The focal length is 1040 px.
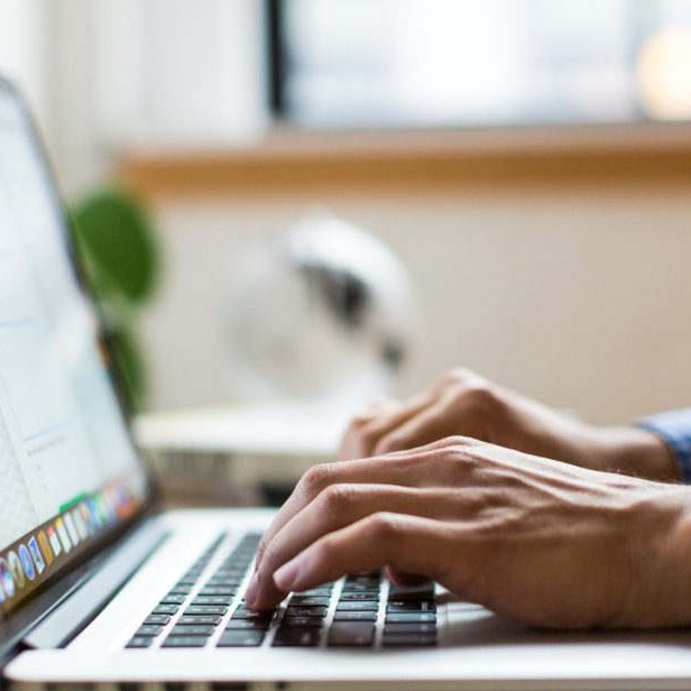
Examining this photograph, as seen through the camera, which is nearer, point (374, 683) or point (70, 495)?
point (374, 683)

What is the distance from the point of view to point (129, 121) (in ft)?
5.38

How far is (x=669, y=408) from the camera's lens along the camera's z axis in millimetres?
1500

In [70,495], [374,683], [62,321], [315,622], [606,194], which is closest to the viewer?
[374,683]

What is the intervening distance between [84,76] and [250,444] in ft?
3.25

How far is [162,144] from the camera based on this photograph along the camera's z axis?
1596 millimetres

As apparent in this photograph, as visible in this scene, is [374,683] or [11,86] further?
[11,86]

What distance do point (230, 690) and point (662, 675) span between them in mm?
143

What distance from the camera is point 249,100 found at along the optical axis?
1.73m

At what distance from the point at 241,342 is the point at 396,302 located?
0.59 ft

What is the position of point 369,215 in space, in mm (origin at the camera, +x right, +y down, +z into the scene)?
(37, -197, 1578)

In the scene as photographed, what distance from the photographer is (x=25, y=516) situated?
0.45 m

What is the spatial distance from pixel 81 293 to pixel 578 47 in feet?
4.27

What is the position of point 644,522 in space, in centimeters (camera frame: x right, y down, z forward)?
(12, 7, 43)

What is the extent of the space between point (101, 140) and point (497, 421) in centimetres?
116

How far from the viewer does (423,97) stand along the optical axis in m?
1.75

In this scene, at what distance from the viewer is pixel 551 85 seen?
5.83 feet

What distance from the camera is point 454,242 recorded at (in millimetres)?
1558

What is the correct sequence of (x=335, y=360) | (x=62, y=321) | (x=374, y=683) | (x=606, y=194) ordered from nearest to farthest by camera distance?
(x=374, y=683) → (x=62, y=321) → (x=335, y=360) → (x=606, y=194)

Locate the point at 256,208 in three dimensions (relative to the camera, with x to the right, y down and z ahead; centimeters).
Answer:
(-14, -21, 159)

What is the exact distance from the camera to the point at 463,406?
2.05 feet

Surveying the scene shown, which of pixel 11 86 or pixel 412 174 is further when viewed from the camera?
pixel 412 174

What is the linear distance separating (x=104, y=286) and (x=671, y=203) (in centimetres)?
85
